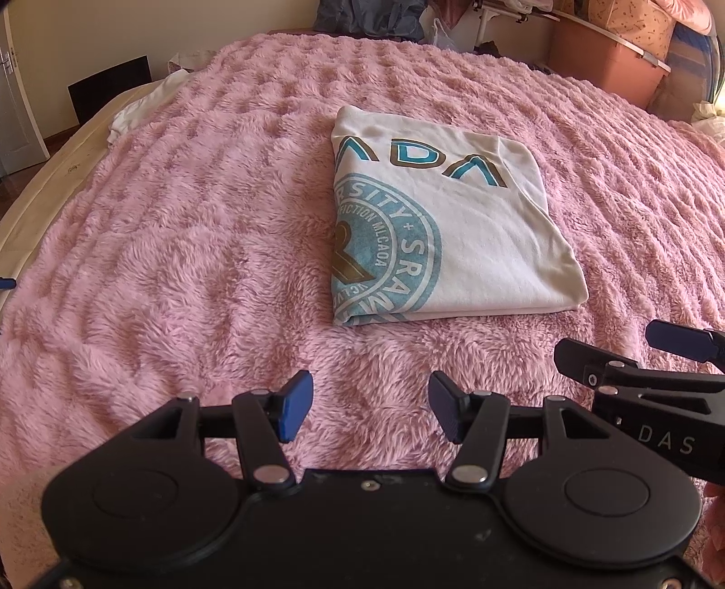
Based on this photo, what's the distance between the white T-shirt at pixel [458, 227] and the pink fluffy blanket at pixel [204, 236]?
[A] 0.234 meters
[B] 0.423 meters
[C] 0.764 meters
A
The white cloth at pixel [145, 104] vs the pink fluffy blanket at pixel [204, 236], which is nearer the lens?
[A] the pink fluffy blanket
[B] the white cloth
A
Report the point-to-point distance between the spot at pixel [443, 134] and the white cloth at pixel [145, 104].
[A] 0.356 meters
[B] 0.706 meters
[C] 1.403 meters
B
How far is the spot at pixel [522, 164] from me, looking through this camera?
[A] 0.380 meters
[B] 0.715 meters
A
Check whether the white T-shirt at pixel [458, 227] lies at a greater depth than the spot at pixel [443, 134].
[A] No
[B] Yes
A
